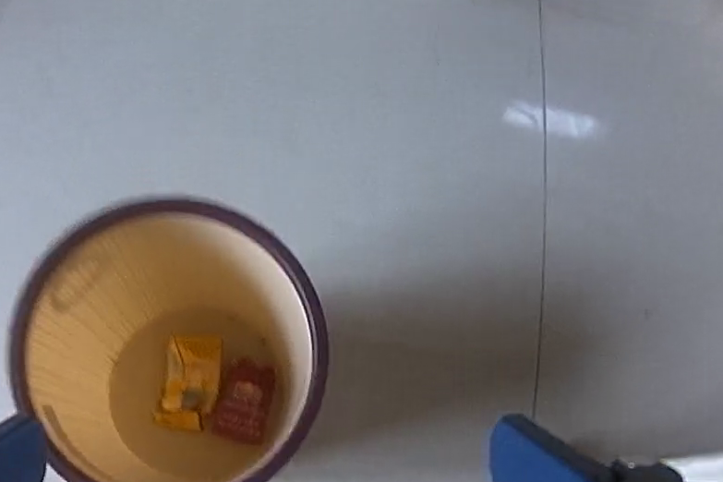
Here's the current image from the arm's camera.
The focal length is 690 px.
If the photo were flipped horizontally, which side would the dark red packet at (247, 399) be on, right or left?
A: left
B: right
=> B
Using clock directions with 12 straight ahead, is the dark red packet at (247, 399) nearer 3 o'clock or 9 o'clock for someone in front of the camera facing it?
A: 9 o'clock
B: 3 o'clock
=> B
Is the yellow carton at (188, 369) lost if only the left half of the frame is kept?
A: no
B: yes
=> A
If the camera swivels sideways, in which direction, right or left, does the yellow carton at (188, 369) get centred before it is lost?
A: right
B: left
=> B
